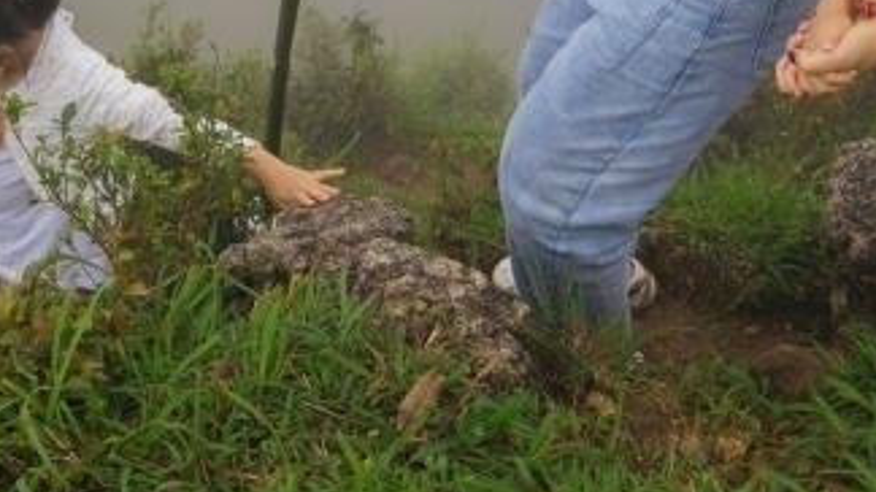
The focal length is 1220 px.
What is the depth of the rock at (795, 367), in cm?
283.2
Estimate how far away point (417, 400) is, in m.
2.357
